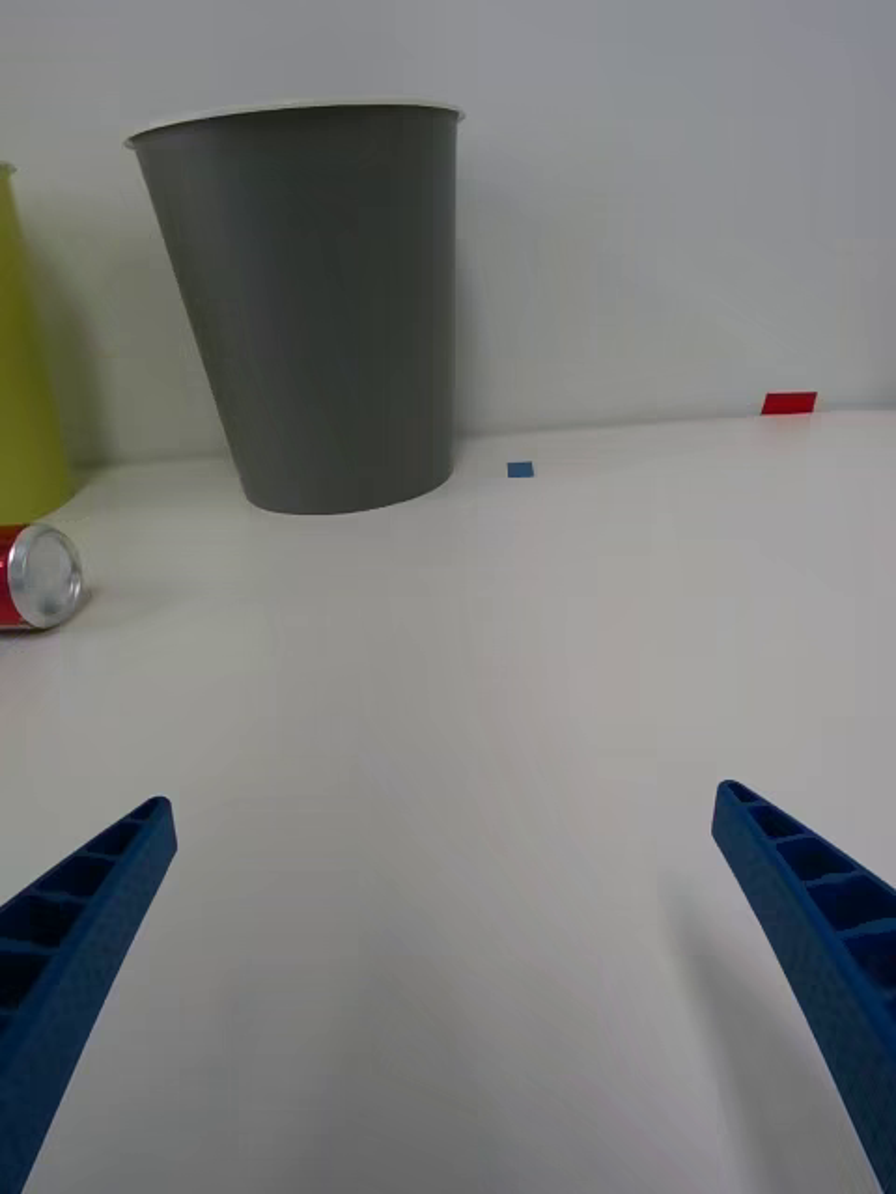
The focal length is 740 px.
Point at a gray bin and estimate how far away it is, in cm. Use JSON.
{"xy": [318, 310], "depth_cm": 42.3}
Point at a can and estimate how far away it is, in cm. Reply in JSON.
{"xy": [38, 575], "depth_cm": 35.5}
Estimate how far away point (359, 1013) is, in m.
0.175
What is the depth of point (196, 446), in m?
0.651
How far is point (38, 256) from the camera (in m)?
0.574
